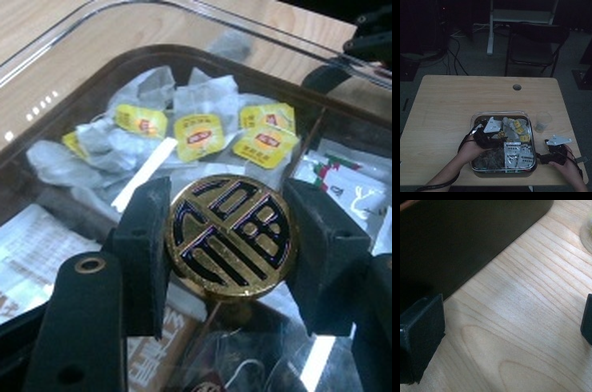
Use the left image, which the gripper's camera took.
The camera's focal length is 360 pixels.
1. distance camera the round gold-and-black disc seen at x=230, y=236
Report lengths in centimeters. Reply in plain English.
Estimated at 9.2cm.
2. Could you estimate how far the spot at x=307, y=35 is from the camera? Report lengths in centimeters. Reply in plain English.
About 35.6cm.
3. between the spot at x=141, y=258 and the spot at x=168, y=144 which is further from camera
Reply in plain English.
It would be the spot at x=168, y=144.
